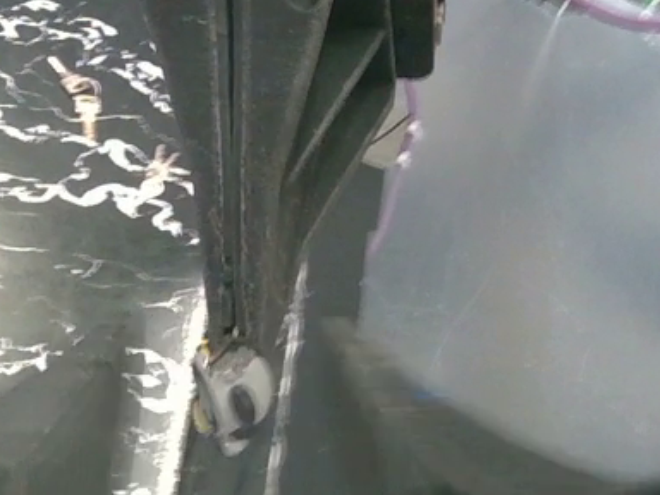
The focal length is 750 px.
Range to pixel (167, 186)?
~0.591 m

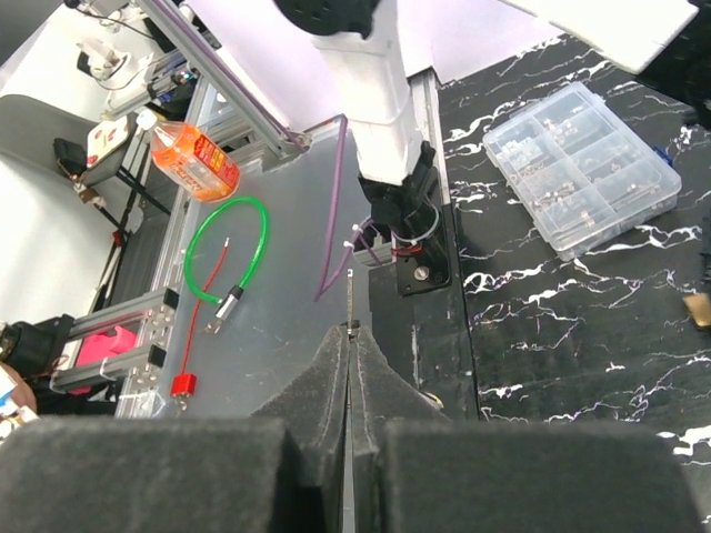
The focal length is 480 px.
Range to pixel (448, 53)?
~0.785 m

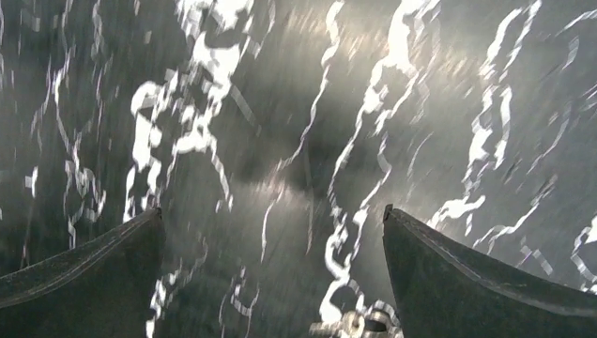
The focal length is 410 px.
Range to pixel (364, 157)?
~0.242 m

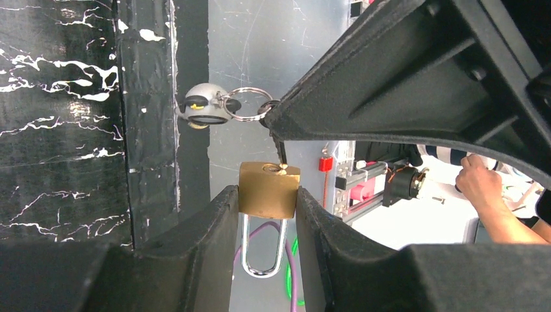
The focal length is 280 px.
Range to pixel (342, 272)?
~0.053 m

